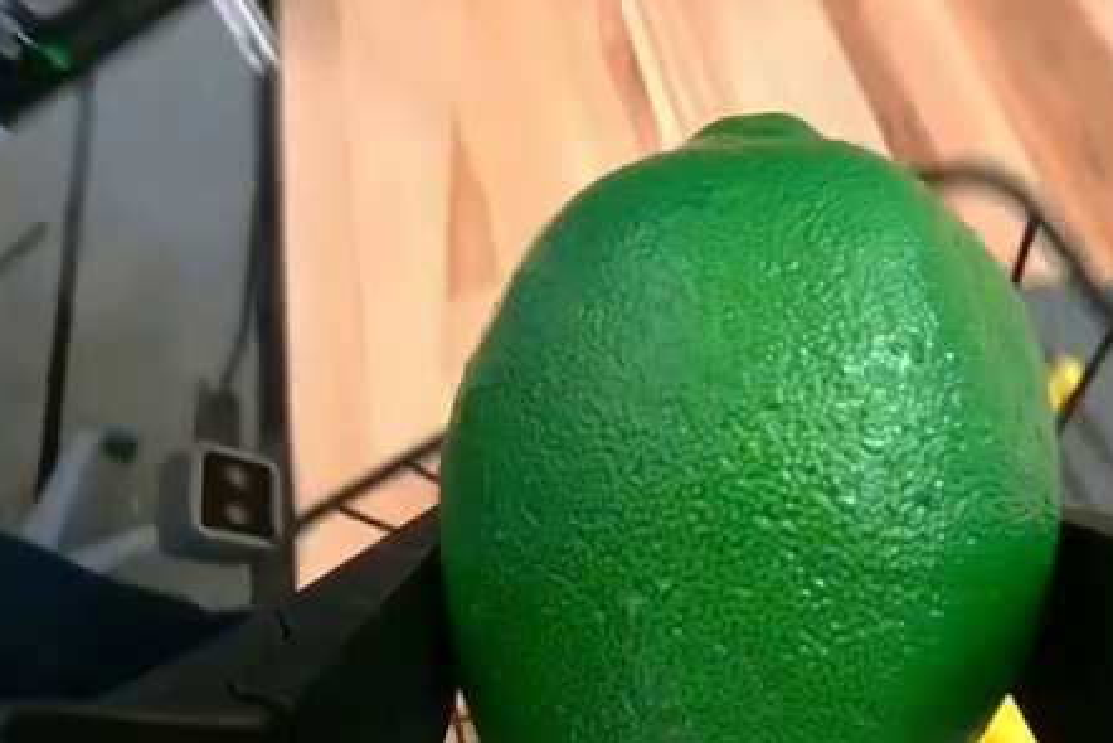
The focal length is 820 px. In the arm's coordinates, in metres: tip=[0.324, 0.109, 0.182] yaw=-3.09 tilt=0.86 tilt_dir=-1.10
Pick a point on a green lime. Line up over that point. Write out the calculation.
Green lime: at (754, 479)
Where the gripper would land: (716, 531)
Offset right in the picture ~ 0.017 m
Offset up in the picture ~ -0.005 m, after correcting for the viewing angle (in raw pixels, the point is above the landing spot)
Picture right, in the arm's axes = (cos(yaw), sin(yaw)) = (cos(-3.09), sin(-3.09)) = (-0.999, -0.052)
Picture up, in the arm's axes = (-sin(yaw), cos(yaw)) = (0.052, -0.999)
Move = offset right * picture right + offset up * picture up = 0.017 * (-0.999, -0.052) + (-0.005) * (0.052, -0.999) = (-0.017, 0.004) m
Goal = tip + move = (0.324, 0.109) + (-0.017, 0.004) = (0.307, 0.113) m
Length of the move = sqrt((-0.017)**2 + 0.004**2) = 0.017 m
Already lined up (within 0.02 m)? 0.017 < 0.02, so yes
